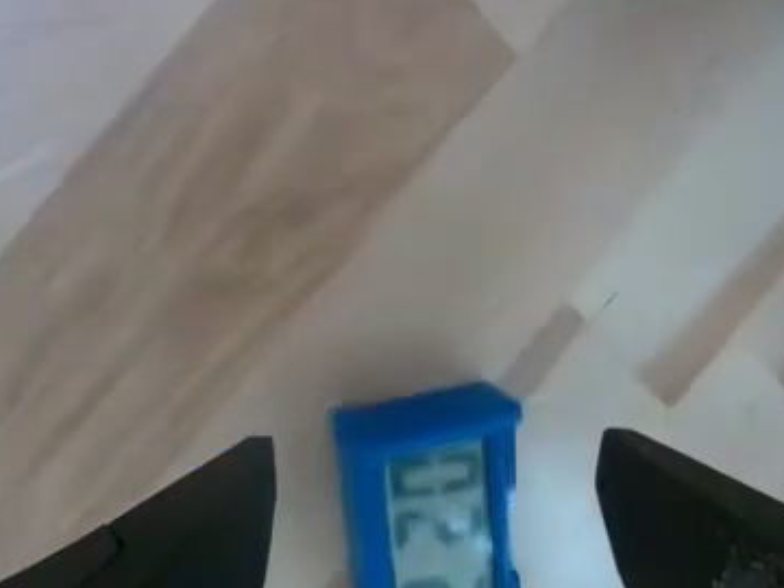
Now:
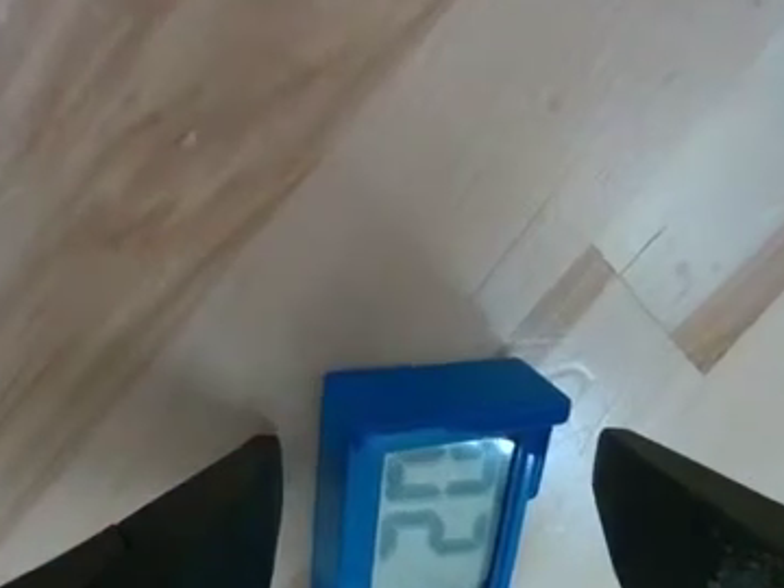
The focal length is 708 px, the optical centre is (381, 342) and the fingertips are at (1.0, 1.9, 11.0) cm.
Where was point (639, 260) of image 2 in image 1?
[603, 314]
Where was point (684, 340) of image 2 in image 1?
[650, 380]
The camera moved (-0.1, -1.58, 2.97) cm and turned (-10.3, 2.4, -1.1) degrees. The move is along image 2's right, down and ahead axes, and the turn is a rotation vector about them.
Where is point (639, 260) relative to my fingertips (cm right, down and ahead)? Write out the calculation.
Match in image 1: (603, 314)
Lens distortion: small
With the camera's turn undone = (603, 314) rotated by (10.3, -2.4, 1.1) degrees = (577, 189)
Disparity in y = 189 - 260 = -71 px
Pixels from centre = 189 - 342 = -153 px
Depth = (focal length · move down - pixels from centre · move ahead) / disparity = (708 · (-1.58) - (-153) · 2.97) / (-71) = (-1118.64 - (-454.41)) / (-71) = -664.23 / (-71) = 9.4 cm
Right of the camera = (x - centre x) · depth / focal length = (639 - 381) · 9.4 / 708 = 3.4 cm
Down from the camera = (y - centre y) · depth / focal length = (260 - 342) · 9.4 / 708 = -1.1 cm
From the fingertips = (right, down, depth) - fingertips = (3.4, -1.1, 9.4) - (1.0, 1.9, 11.0) = (2.4, -3.0, -1.6) cm
If I closed now, would that point be between the fingertips? no
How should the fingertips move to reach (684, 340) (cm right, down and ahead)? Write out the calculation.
Match in image 1: (650, 380)
Lens distortion: small
With the camera's turn undone = (650, 380) rotated by (10.3, -2.4, 1.1) degrees = (618, 257)
Disparity in y = 257 - 340 = -83 px
Pixels from centre = 257 - 342 = -85 px
Depth = (focal length · move down - pixels from centre · move ahead) / disparity = (708 · (-1.58) - (-85) · 2.97) / (-83) = (-1118.64 - (-252.45)) / (-83) = -866.19 / (-83) = 10.4 cm
Right of the camera = (x - centre x) · depth / focal length = (684 - 381) · 10.4 / 708 = 4.5 cm
Down from the camera = (y - centre y) · depth / focal length = (340 - 342) · 10.4 / 708 = 0.0 cm
From the fingertips = (right, down, depth) - fingertips = (4.5, 0.0, 10.4) - (1.0, 1.9, 11.0) = (3.5, -1.9, -0.6) cm
If I closed now, would that point be between the fingertips? no
